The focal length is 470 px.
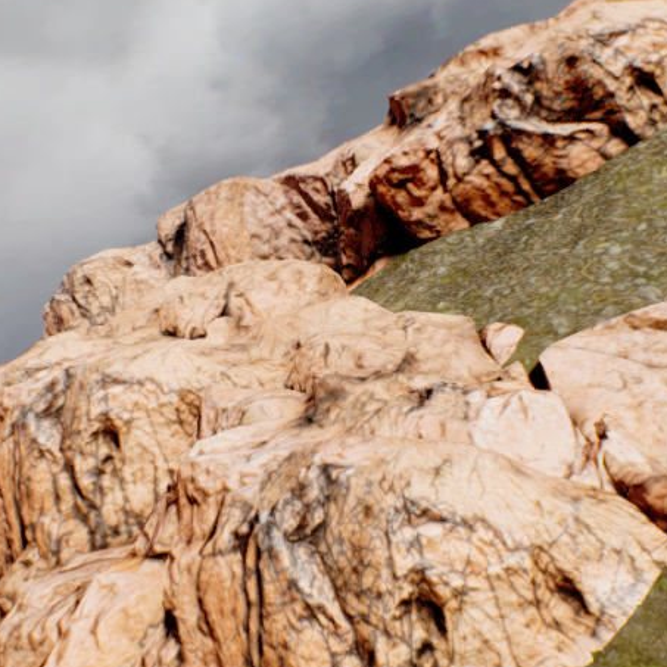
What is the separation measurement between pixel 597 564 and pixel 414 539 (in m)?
5.92

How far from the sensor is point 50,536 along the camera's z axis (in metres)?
32.1

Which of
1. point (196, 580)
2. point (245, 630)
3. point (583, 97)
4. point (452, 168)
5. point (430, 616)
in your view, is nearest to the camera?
point (430, 616)

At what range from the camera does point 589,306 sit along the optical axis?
28.9 meters

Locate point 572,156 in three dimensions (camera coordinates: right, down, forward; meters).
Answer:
(22.19, -16.75, 44.50)

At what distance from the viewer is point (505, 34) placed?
63859 millimetres

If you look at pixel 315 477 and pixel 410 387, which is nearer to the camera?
pixel 315 477

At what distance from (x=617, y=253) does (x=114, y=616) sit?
35.0m

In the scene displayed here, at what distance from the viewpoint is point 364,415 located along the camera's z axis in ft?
84.5

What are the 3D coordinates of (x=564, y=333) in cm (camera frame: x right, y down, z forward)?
(1306, -17, 2807)

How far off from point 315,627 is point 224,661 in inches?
184

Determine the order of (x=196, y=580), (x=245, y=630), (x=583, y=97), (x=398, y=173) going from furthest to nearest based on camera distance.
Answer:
(x=398, y=173) > (x=583, y=97) > (x=196, y=580) > (x=245, y=630)

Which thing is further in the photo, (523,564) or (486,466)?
(486,466)

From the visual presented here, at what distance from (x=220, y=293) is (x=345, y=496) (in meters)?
38.7

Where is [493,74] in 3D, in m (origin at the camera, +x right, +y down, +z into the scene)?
(16.56, -27.07, 47.89)

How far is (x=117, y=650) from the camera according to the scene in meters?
21.1

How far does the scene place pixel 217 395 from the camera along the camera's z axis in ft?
112

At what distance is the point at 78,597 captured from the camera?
928 inches

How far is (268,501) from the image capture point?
18512 millimetres

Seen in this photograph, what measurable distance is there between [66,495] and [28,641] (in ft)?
38.5

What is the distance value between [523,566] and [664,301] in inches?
662

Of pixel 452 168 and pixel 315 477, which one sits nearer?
pixel 315 477

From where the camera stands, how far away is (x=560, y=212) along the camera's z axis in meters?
41.4
